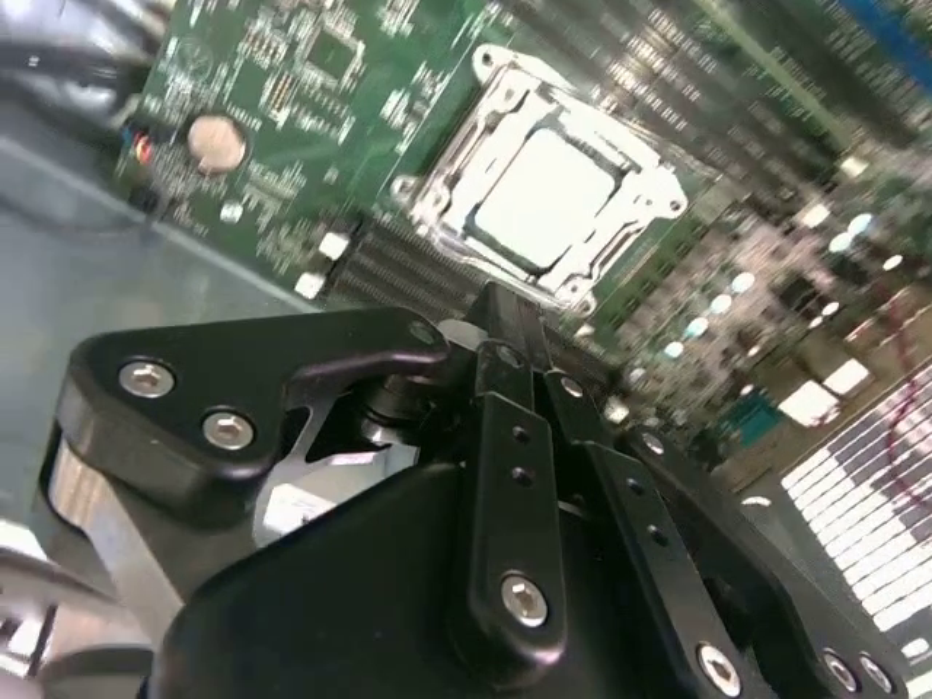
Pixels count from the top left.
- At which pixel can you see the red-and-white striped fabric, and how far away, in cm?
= not visible
